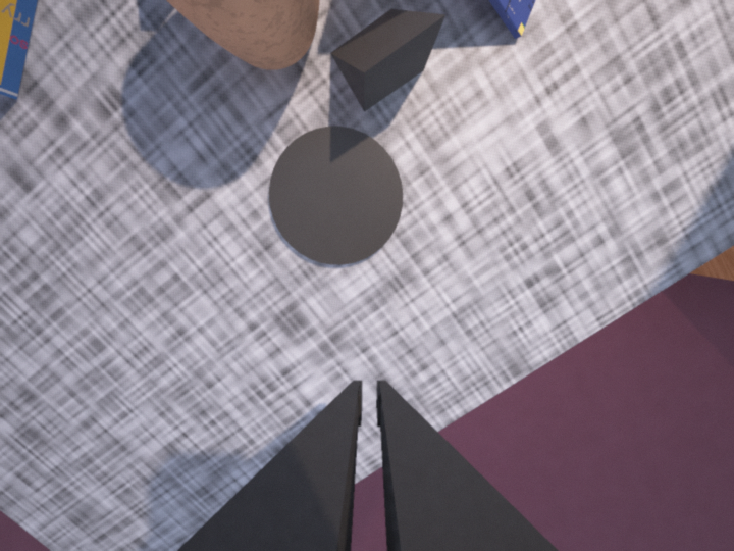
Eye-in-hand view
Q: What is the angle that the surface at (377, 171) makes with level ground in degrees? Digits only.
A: 0
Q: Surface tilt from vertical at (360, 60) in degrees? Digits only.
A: 39
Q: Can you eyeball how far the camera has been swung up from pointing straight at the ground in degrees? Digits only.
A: 11
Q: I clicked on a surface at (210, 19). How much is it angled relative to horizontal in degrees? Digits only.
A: 86
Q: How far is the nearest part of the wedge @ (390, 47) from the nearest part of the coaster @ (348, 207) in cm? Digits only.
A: 1.3
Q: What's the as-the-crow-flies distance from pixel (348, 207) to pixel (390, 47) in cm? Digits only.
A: 9.0
